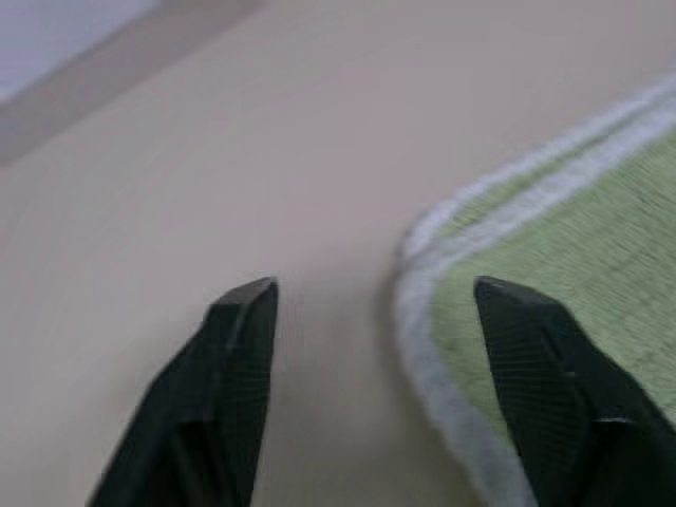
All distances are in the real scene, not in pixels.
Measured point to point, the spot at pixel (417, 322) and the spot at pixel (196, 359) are 8.1 cm apart.
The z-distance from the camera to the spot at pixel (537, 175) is 15.0 cm.
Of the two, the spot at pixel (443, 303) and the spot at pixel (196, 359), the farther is the spot at pixel (443, 303).
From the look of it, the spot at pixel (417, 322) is 13.3 cm from the camera.
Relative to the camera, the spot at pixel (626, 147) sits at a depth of 14.3 cm.
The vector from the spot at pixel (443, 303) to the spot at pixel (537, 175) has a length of 6.0 cm.
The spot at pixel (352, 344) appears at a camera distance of 13.5 cm.
